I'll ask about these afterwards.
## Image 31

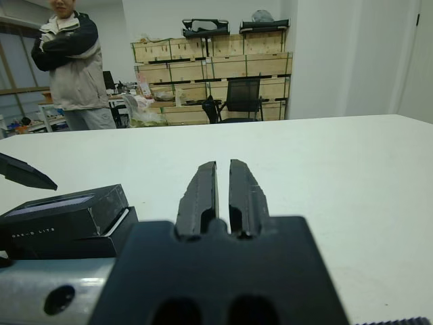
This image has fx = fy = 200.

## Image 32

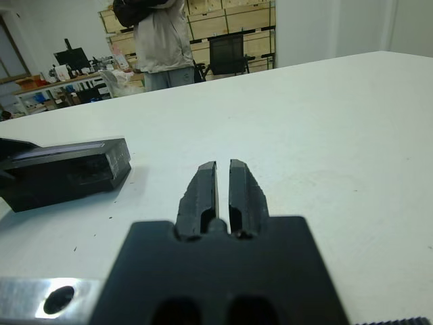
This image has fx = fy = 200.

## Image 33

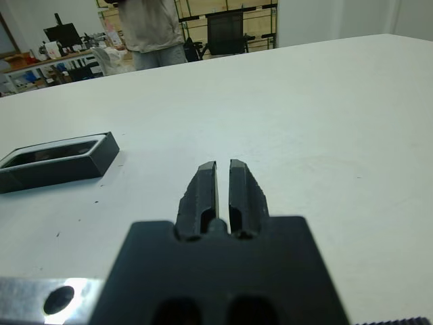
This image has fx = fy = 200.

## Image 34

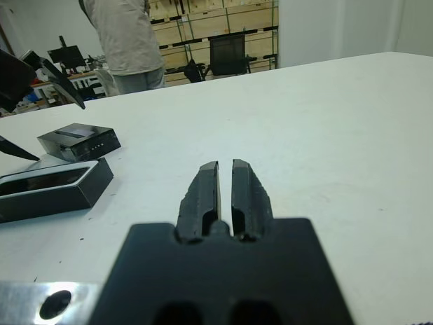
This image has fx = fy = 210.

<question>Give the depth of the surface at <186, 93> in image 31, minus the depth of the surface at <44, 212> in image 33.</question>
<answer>2.6 m</answer>
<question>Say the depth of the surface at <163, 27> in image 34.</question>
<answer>2.6 m</answer>
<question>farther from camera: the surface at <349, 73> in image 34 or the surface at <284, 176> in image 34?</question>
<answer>the surface at <349, 73> in image 34</answer>
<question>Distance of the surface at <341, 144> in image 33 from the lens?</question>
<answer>0.2 m</answer>
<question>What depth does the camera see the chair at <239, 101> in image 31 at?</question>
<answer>2.5 m</answer>
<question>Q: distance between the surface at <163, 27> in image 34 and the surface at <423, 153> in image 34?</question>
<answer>3.0 m</answer>
